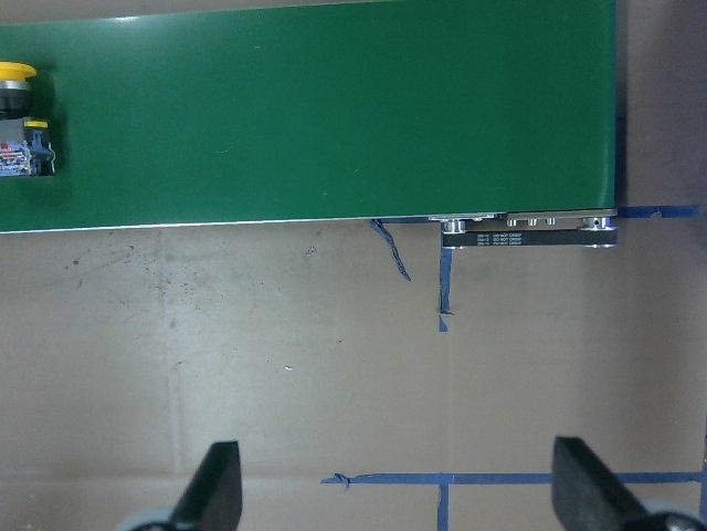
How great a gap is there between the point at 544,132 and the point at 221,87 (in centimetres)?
23.3

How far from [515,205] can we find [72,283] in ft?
1.270

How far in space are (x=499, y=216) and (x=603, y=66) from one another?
0.125 m

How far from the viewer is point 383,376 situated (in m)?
0.464

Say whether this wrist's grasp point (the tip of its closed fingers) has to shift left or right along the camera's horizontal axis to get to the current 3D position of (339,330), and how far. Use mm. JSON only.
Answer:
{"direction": "left", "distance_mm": 26}

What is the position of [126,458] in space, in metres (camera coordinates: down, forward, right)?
(0.181, 0.482, -0.215)

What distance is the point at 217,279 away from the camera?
0.459 meters

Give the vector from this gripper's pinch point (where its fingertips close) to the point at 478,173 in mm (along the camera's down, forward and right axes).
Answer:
(-124, 209, 77)

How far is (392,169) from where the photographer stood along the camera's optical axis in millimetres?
371

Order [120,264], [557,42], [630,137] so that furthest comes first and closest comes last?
[120,264], [630,137], [557,42]

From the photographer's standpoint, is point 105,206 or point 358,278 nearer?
point 105,206

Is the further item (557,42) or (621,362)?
(621,362)

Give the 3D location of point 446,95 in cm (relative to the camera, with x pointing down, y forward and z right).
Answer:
(-12.1, 36.5, 6.5)

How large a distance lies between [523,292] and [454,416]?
12.7cm

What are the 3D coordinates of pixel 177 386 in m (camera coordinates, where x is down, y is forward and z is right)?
(0.111, 0.472, -0.164)

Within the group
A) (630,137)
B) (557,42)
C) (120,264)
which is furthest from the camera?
(120,264)

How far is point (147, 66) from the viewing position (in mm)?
371

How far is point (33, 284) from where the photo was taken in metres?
0.465

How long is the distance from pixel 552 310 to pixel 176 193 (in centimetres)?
32.7

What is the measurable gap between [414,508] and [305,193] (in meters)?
0.310

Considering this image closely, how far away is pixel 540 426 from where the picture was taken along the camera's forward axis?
464mm

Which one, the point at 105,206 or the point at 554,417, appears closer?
the point at 105,206

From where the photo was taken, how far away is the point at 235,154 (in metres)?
0.374

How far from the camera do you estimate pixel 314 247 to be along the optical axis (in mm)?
452

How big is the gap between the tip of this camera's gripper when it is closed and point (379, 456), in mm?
334

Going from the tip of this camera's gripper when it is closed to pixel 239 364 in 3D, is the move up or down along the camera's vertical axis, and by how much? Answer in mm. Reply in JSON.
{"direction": "down", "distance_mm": 32}

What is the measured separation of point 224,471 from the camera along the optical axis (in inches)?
5.11
